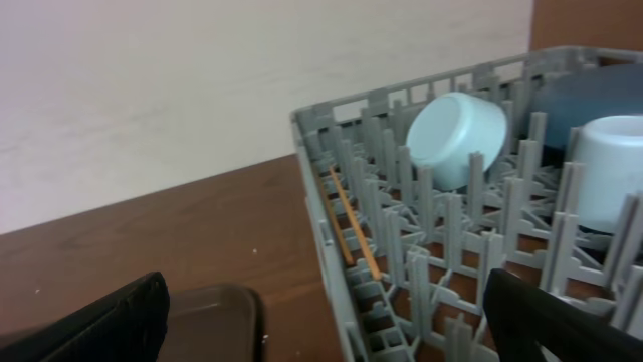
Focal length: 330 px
**Which way is the white cup at (608, 149) from the fingertips, left or right, and how far?**
9.1 in to the right

**find the forward offset of the white cup at (608, 149) from the fingertips along the tool axis**
7.0 in

